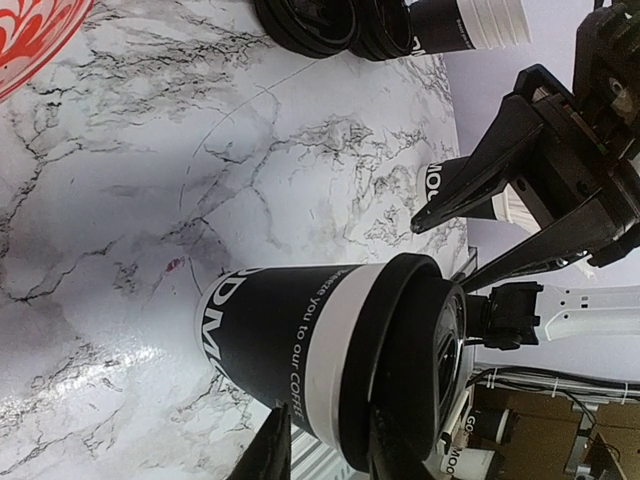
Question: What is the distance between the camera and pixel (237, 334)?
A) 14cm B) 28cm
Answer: A) 14cm

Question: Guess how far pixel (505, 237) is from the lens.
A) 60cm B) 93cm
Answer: A) 60cm

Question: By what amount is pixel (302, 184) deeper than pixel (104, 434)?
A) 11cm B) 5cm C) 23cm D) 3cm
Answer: A) 11cm

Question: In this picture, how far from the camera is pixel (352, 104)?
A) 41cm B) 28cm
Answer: B) 28cm

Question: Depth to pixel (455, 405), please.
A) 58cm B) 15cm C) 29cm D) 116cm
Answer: A) 58cm

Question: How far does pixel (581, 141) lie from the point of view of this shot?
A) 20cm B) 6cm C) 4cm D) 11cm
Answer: D) 11cm

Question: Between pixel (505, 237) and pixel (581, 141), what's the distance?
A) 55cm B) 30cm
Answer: A) 55cm

